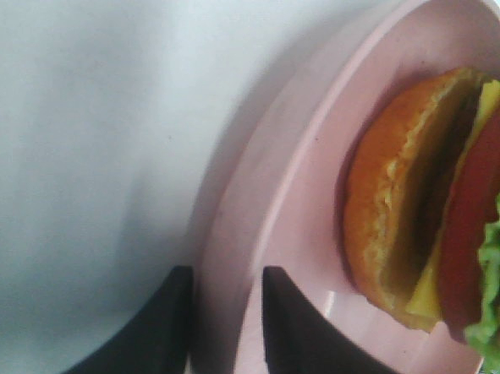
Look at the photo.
side offset from the gripper to the pink plate at 296,211 - Right 23 mm.
alignment offset from the tool axis to the burger at 419,203 - Right 65 mm and up 15 mm.
Tool tip up/down in camera frame to the pink plate at 296,211 - Up.
fingertips to the pink plate at 296,211 along approach axis - 30 mm.
